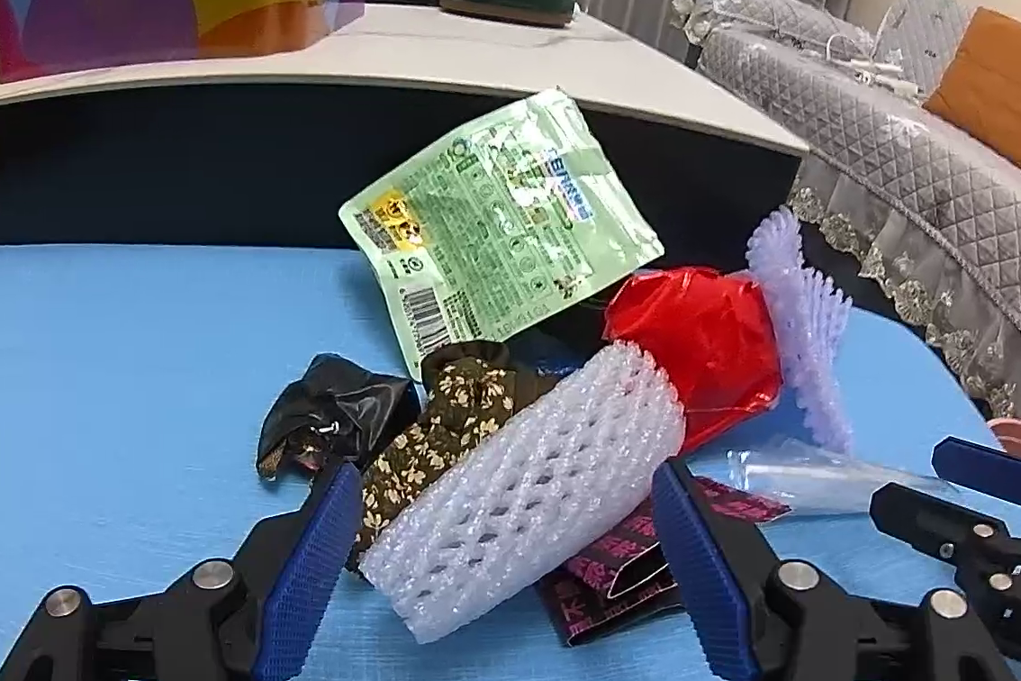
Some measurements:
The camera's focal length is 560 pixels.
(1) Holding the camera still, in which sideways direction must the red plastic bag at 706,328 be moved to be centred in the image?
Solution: left
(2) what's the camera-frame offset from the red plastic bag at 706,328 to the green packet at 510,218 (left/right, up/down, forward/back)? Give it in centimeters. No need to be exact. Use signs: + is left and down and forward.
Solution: (7, -5, 4)
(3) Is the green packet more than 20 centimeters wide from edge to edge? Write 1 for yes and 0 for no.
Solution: 0
